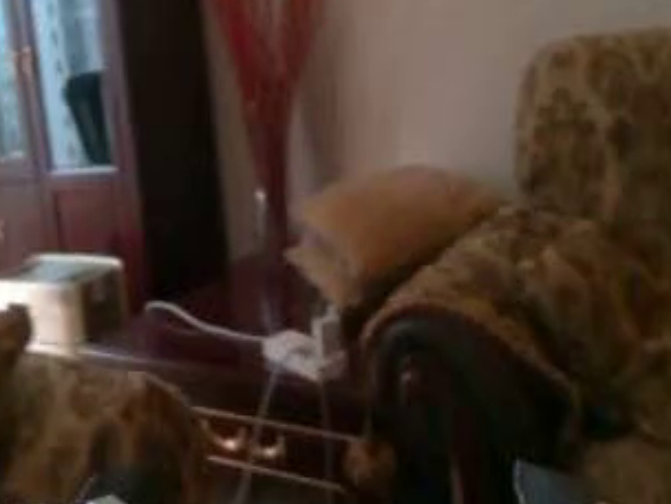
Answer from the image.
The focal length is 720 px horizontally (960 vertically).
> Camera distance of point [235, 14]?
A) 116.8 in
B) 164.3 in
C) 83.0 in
C) 83.0 in
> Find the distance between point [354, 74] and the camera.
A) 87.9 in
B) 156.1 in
A) 87.9 in
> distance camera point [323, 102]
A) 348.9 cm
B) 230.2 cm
B) 230.2 cm
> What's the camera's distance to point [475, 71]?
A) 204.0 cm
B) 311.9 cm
A) 204.0 cm
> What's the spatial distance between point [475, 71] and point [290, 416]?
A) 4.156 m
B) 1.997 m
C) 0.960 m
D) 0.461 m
C) 0.960 m
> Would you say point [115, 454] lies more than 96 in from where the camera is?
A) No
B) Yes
A) No
